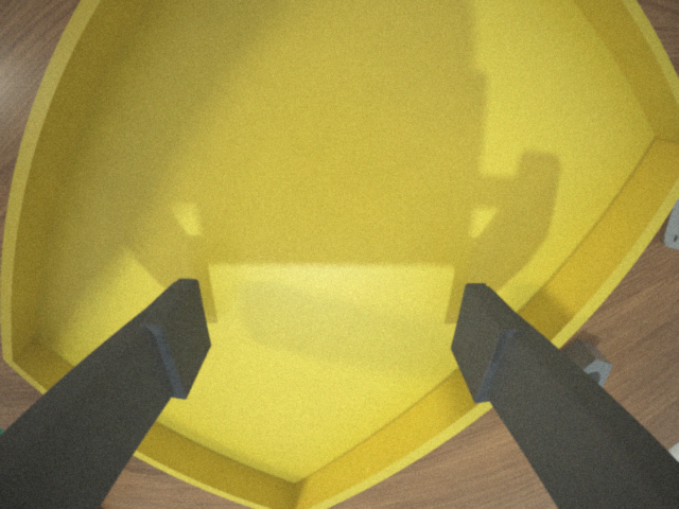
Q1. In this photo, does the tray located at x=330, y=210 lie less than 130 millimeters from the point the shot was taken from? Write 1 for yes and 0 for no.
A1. 1

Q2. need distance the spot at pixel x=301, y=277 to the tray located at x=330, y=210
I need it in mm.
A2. My estimate is 24 millimeters.

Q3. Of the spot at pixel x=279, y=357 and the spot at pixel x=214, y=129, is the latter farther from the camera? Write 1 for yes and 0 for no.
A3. 0

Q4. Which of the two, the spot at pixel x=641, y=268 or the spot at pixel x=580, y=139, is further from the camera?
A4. The spot at pixel x=641, y=268 is the farther one.

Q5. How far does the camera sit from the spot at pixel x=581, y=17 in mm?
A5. That's 70 millimeters.

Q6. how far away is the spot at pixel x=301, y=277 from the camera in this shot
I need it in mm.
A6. That's 105 millimeters.

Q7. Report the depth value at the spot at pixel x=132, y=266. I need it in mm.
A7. Roughly 102 millimeters from the viewpoint.

